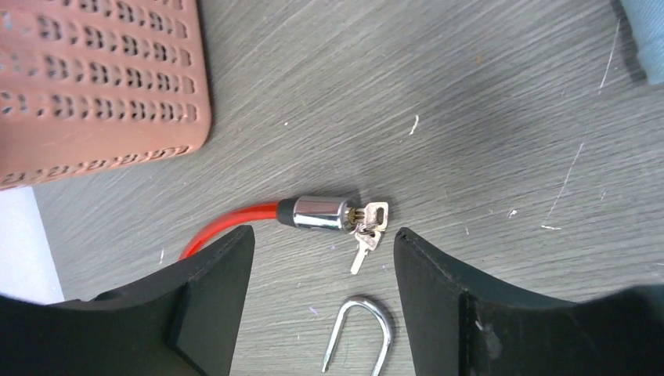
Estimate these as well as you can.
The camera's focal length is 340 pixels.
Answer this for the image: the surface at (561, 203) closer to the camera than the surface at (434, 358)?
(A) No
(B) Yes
A
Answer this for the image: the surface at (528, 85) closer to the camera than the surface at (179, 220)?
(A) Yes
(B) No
A
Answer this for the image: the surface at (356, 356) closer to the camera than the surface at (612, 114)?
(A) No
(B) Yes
A
